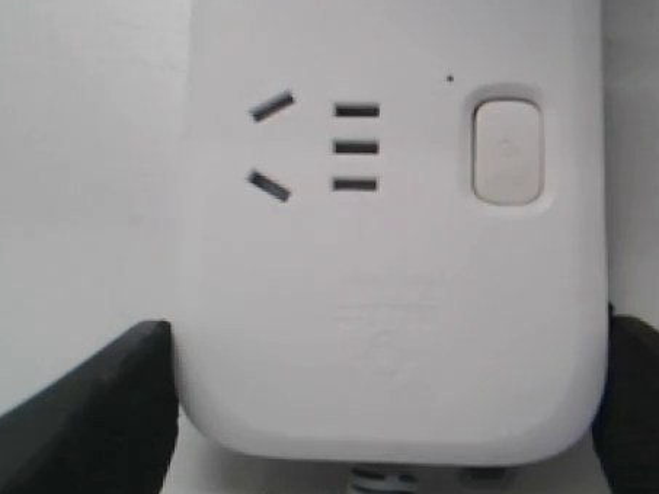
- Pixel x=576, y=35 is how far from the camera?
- approx. 11.3 cm
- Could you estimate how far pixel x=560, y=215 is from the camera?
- approx. 11.0 cm
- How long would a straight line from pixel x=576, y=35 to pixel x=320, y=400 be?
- approx. 7.1 cm
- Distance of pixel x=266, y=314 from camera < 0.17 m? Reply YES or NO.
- YES
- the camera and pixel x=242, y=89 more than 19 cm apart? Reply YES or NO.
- NO
